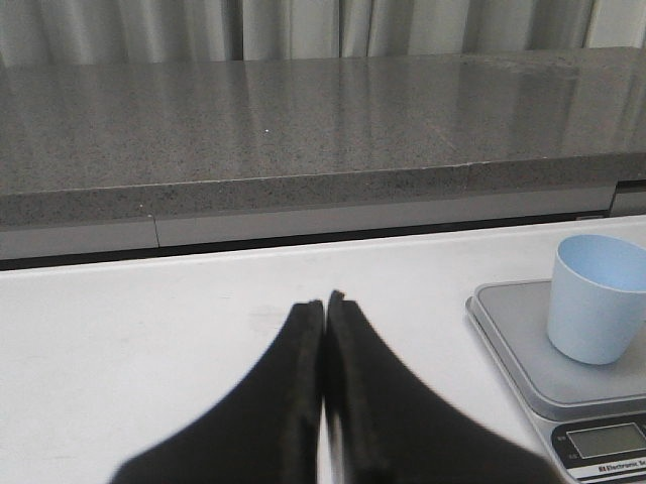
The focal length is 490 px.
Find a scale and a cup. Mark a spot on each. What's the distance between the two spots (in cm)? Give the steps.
Scale: at (583, 408), depth ≈ 36.0 cm
Cup: at (598, 297), depth ≈ 35.5 cm
Difference across the image ≈ 8.1 cm
Depth difference = 36.0 − 35.5 = 0.5 cm
Total distance = √(difference across the image² + depth difference²) = √(8.1² + 0.5²) = 8.1 cm
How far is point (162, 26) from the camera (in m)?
1.04
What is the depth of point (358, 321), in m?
0.11
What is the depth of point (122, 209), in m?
0.55
